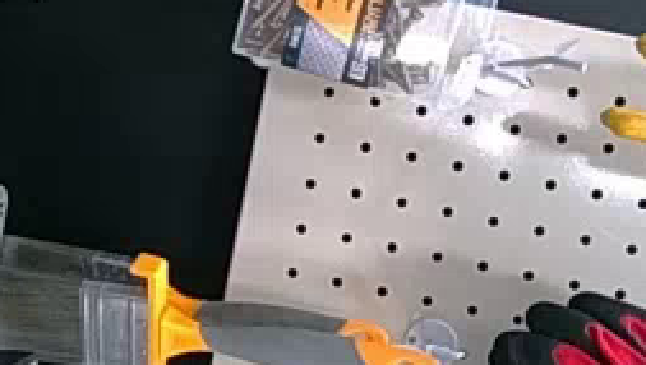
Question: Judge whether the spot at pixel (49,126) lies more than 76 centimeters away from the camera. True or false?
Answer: False.

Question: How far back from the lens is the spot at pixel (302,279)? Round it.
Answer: ~35 centimeters.

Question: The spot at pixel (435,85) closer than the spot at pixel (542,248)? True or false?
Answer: True.

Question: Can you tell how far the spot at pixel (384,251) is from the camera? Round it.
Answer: ~35 centimeters.

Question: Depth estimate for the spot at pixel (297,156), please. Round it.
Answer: ~35 centimeters.

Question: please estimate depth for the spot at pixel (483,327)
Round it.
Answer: ~35 centimeters.

